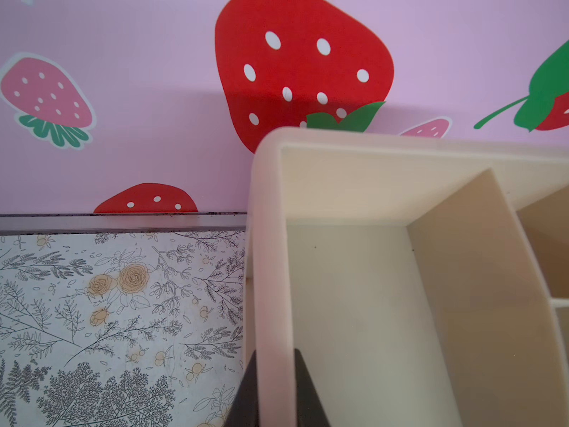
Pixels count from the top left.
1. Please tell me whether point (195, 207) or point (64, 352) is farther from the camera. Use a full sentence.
Measured from the camera, the farther of point (195, 207) and point (64, 352) is point (195, 207).
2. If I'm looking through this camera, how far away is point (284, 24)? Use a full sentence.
The camera's distance to point (284, 24) comes out to 191 millimetres.
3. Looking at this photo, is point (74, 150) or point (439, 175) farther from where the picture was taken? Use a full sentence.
When point (74, 150) and point (439, 175) are compared by camera distance, the farther is point (74, 150).
